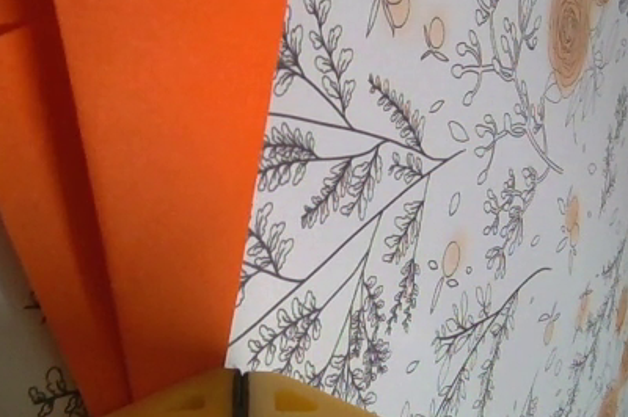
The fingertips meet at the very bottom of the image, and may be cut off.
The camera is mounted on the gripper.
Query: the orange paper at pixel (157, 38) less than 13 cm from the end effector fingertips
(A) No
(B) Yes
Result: B
